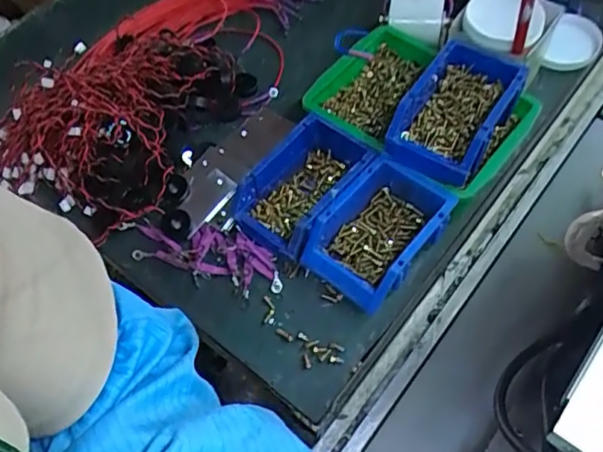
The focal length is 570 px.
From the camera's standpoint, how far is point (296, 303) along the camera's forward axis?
0.650 m

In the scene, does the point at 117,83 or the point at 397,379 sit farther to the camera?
the point at 117,83

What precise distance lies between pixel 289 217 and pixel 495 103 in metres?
0.278

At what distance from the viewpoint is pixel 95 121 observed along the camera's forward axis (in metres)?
0.702

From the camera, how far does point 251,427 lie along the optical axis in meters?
0.278

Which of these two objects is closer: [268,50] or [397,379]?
[397,379]

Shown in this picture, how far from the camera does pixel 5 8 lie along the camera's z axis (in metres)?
1.439

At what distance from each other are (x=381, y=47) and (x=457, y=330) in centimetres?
40.0

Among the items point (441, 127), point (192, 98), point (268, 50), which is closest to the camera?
point (441, 127)

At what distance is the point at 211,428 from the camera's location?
0.266m

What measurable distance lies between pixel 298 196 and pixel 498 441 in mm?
353

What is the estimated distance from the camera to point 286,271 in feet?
2.181

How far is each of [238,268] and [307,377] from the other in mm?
150

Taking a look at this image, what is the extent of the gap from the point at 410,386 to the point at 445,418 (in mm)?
50

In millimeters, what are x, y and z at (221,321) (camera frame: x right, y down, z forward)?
(-92, 110, 650)

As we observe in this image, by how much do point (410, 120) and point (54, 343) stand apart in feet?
1.645

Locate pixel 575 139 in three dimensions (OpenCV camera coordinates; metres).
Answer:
(0.396, -0.124, 0.820)

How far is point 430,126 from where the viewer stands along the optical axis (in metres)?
0.660

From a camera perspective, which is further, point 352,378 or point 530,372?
point 352,378

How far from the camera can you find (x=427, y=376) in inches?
25.21

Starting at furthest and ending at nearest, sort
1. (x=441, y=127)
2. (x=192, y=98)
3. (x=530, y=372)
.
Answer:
(x=192, y=98) > (x=441, y=127) > (x=530, y=372)

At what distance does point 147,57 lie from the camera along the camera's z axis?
0.784m

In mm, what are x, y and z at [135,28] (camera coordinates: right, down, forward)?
(-246, -293, 842)
